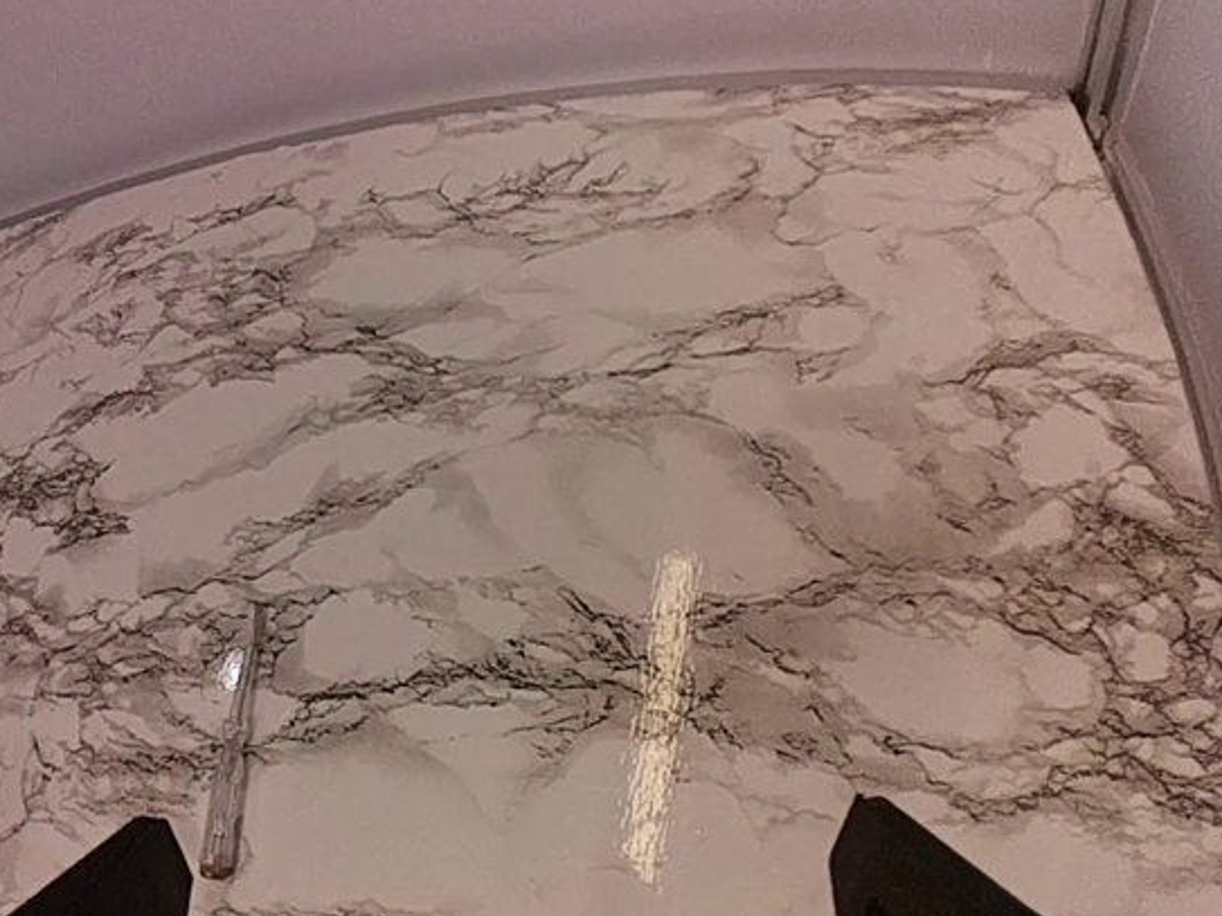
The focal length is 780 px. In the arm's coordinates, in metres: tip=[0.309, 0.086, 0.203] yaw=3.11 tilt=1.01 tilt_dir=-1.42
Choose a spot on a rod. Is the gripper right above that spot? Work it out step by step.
Rod: at (228, 737)
Going straight down, the gripper lands at: (653, 865)
Offset right in the image ≈ -0.190 m
Offset up in the image ≈ 0.057 m
Image right, in the arm's axes = (cos(yaw), sin(yaw)) = (cos(3.11), sin(3.11)) = (-1.000, 0.032)
Image up, in the arm's axes = (-sin(yaw), cos(yaw)) = (-0.032, -1.000)
Move = offset right * image right + offset up * image up = -0.190 * (-1.000, 0.032) + 0.057 * (-0.032, -1.000) = (0.188, -0.063) m
Goal = tip + move = (0.309, 0.086) + (0.188, -0.063) = (0.497, 0.023) m
Distance to move = sqrt(0.188^2 + (-0.063)^2) = 0.198 m
Lined up (within 0.02 m)? 0.198 >= 0.02, so no
